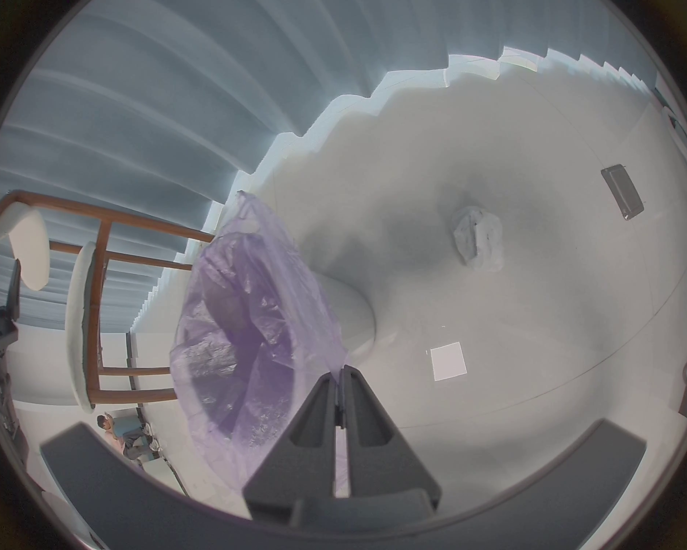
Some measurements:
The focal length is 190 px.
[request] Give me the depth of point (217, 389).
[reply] 6.3 inches
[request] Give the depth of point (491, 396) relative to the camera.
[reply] 8.8 inches
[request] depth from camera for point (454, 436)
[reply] 9.2 inches
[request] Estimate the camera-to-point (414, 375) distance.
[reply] 11.3 inches
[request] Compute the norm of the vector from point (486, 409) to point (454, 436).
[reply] 2.9 inches
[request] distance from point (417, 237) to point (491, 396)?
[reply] 11.8 inches
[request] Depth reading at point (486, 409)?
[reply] 8.7 inches
